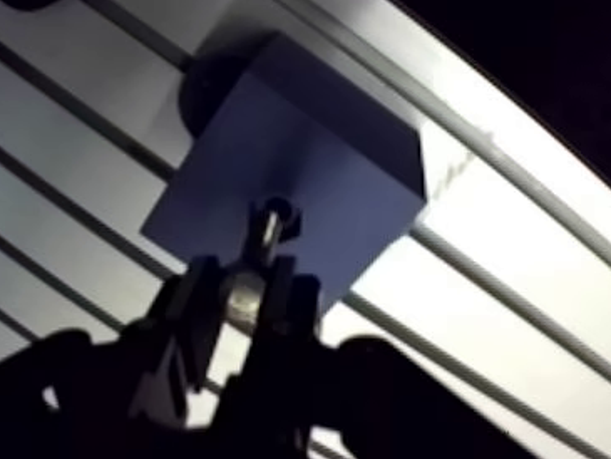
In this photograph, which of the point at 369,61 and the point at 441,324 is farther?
the point at 441,324

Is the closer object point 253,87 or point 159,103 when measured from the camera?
point 253,87

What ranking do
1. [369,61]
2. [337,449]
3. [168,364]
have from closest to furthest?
[168,364] < [369,61] < [337,449]

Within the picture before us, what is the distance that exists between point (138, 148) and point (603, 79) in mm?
917

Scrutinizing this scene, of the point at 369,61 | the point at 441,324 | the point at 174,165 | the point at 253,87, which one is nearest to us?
the point at 253,87

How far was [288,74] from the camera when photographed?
0.220 m

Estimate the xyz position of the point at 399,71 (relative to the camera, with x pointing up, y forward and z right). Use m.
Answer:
(0.067, 0.266, 0.039)

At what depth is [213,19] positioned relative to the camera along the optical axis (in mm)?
260

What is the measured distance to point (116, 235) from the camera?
32.1cm

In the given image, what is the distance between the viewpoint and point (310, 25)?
25.9 centimetres

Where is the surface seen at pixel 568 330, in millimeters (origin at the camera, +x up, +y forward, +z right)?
(-54, 316, 138)

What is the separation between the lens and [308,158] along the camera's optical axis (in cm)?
20.9

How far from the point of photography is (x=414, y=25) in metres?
0.250

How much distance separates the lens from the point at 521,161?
0.270 metres

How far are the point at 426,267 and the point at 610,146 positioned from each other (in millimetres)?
881

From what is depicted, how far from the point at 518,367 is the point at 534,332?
0.024 metres

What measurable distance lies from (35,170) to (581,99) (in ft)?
3.076

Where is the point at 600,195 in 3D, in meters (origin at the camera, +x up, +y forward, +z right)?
(0.016, 0.273, 0.135)

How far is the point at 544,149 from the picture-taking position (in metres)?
0.267

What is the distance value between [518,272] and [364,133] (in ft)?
0.399

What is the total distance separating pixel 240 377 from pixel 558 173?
20.7cm

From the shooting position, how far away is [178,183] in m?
0.219

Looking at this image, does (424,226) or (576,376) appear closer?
(424,226)
